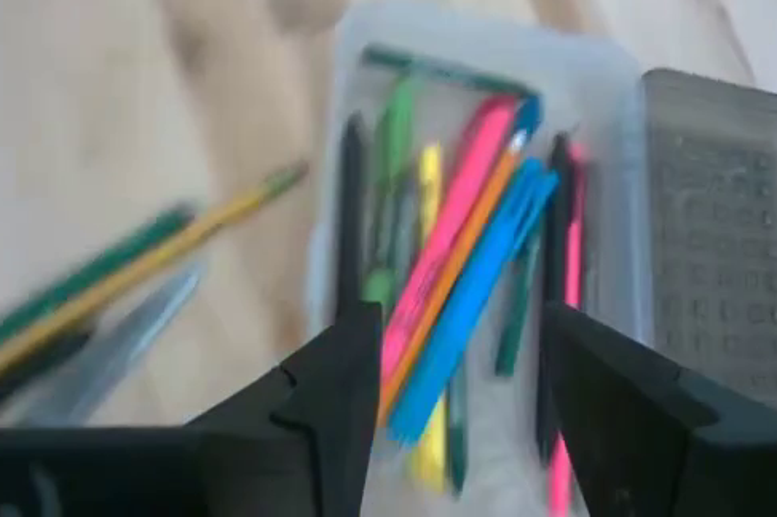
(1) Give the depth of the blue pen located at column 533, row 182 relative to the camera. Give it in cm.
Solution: 22.4
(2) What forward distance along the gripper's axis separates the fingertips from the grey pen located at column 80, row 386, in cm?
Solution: 5.1
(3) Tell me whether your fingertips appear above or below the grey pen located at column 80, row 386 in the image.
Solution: above
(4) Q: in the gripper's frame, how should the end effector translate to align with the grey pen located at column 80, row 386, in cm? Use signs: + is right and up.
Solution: (-12.5, -5.6)
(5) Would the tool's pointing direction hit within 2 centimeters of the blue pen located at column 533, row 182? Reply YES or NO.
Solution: NO
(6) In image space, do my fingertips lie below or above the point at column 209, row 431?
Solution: above
